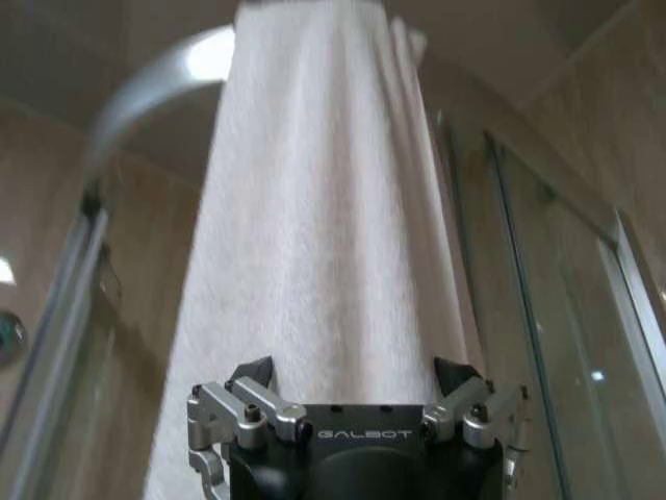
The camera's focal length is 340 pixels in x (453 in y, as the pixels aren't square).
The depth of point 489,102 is 0.462 m.
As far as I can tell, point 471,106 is 0.454 m from the camera.
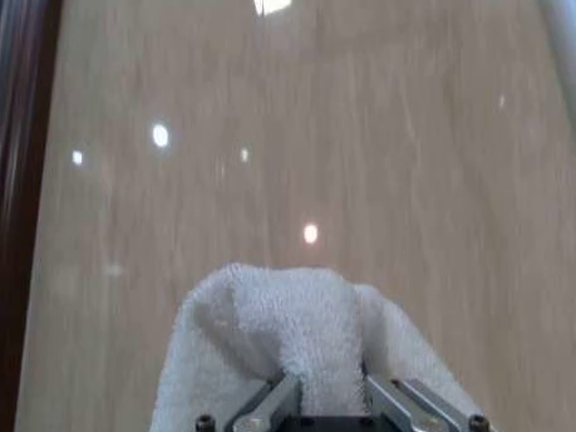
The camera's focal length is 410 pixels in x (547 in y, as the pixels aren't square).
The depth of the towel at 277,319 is 0.185 m.
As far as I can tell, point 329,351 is 0.174 m from the camera.
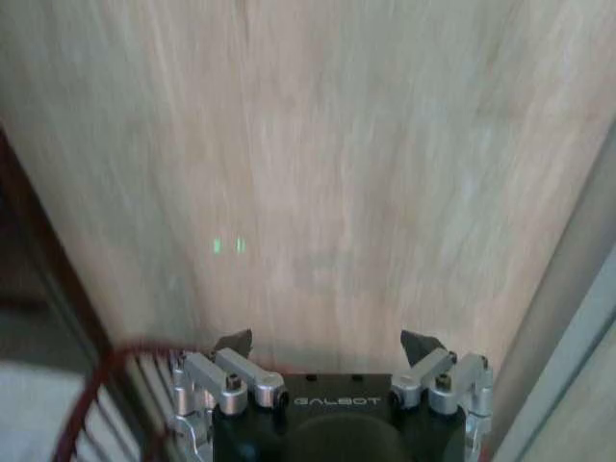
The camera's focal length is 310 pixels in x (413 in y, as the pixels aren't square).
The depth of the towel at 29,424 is 0.805 m.
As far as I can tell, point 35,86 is 0.307 m from the camera.
